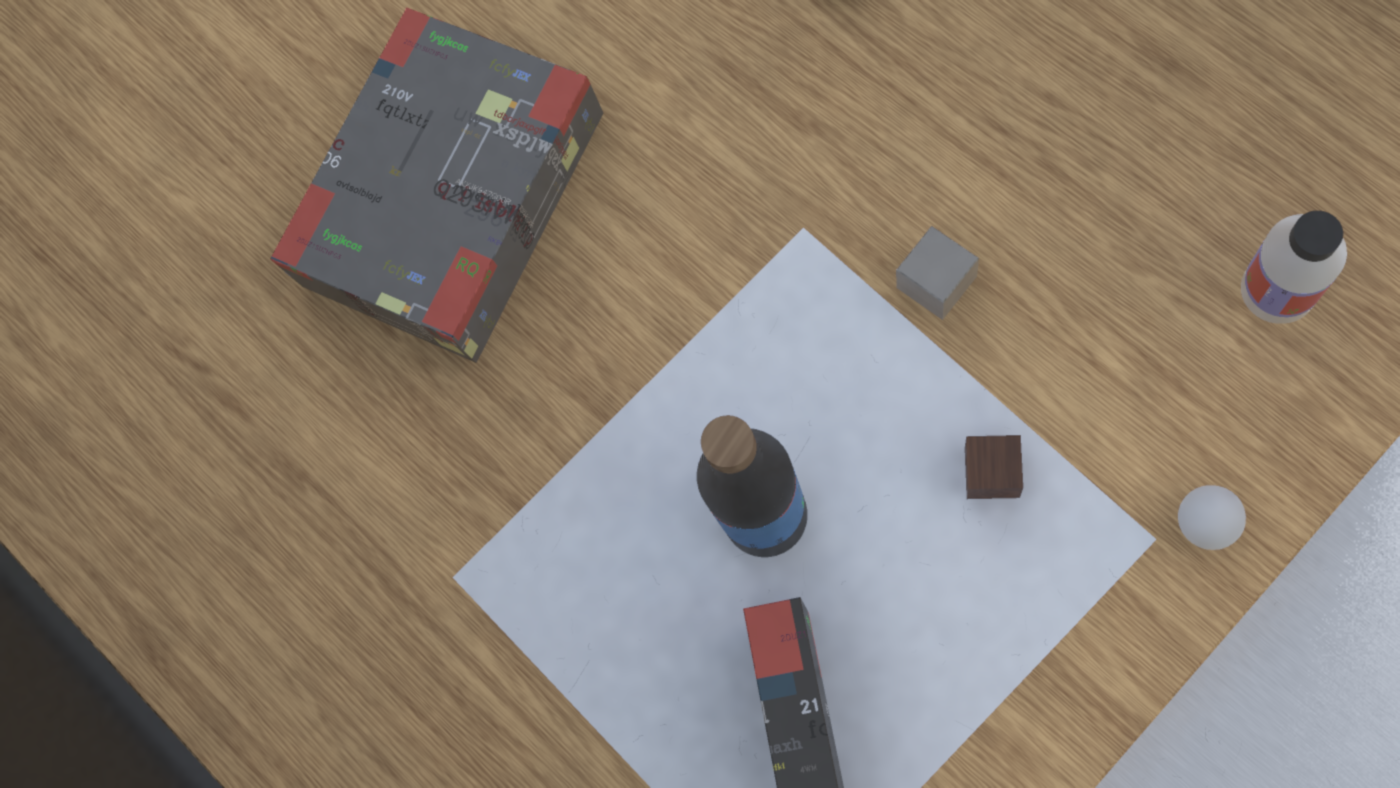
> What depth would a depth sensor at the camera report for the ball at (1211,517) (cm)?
100.8 centimetres
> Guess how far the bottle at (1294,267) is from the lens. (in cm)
99.5 centimetres
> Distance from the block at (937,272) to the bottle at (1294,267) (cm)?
23.2 centimetres
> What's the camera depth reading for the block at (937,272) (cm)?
107.6 centimetres
